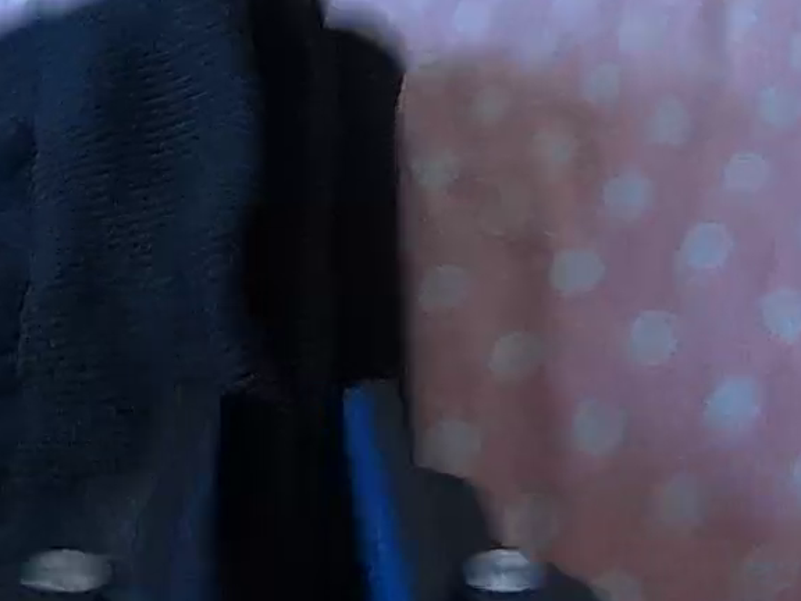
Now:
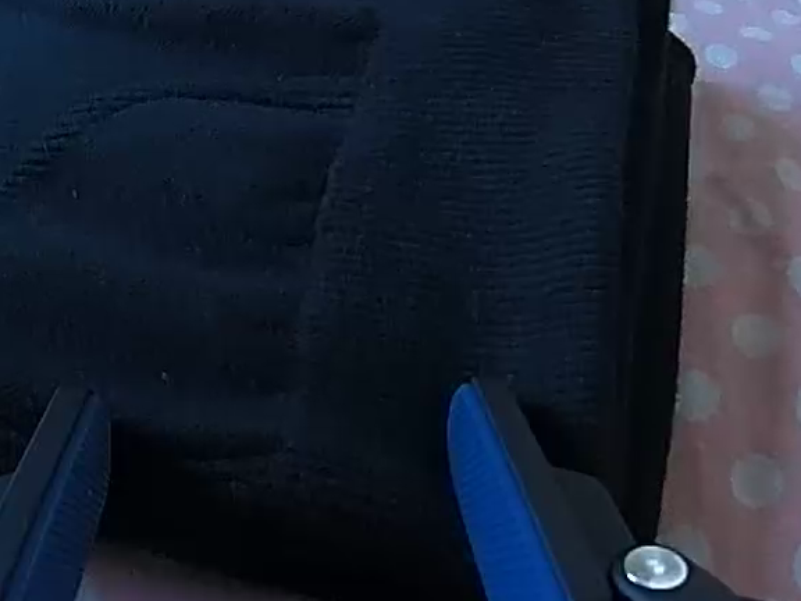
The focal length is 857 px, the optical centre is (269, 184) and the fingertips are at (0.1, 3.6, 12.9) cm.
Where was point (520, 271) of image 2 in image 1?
[190, 372]
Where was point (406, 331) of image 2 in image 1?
[109, 460]
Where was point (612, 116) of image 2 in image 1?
[237, 183]
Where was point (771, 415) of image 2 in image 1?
[542, 447]
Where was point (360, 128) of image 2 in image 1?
[40, 258]
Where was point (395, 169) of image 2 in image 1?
[73, 293]
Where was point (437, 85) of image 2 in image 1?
[89, 195]
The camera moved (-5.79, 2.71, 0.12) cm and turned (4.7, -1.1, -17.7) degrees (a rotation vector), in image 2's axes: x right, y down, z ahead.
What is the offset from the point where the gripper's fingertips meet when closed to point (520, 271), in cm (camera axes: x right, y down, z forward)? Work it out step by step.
Match in image 1: (190, 372)
Lens distortion: small
With the camera's turn undone = (190, 372) rotated by (-4.7, 1.1, 17.7) degrees = (140, 414)
Disparity in x = 140 − 520 = -380 px
Pixels from centre = 140 − 269 = -129 px
Depth = (focal length × move right − pixels from centre × move ahead) ÷ disparity = (857 × (-5.79) − (-129) × 0.12) ÷ (-380) = (-4962.03 − (-15.48)) ÷ (-380) = -4946.55 ÷ (-380) = 13.0 cm
Right of the camera = (x − centre x) × depth ÷ focal length = (520 − 269) × 13.0 ÷ 857 = 3.8 cm
Down from the camera = (y − centre y) × depth ÷ focal length = (271 − 184) × 13.0 ÷ 857 = 1.3 cm
From the fingertips = (right, down, depth) − fingertips = (3.8, 1.3, 13.0) − (0.1, 3.6, 12.9) = (3.7, -2.3, 0.1) cm
Between the fingers? no
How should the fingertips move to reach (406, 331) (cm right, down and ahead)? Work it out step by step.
Match in image 1: (109, 460)
Lens distortion: small
With the camera's turn undone = (109, 460) rotated by (-4.7, 1.1, 17.7) degrees = (33, 476)
Disparity in x = 33 − 406 = -373 px
Pixels from centre = 33 − 269 = -236 px
Depth = (focal length × move right − pixels from centre × move ahead) ÷ disparity = (857 × (-5.79) − (-236) × 0.12) ÷ (-373) = (-4962.03 − (-28.32)) ÷ (-373) = -4933.71 ÷ (-373) = 13.2 cm
Right of the camera = (x − centre x) × depth ÷ focal length = (406 − 269) × 13.2 ÷ 857 = 2.1 cm
Down from the camera = (y − centre y) × depth ÷ focal length = (331 − 184) × 13.2 ÷ 857 = 2.3 cm
From the fingertips = (right, down, depth) − fingertips = (2.1, 2.3, 13.2) − (0.1, 3.6, 12.9) = (2.0, -1.3, 0.3) cm
Between the fingers? maybe
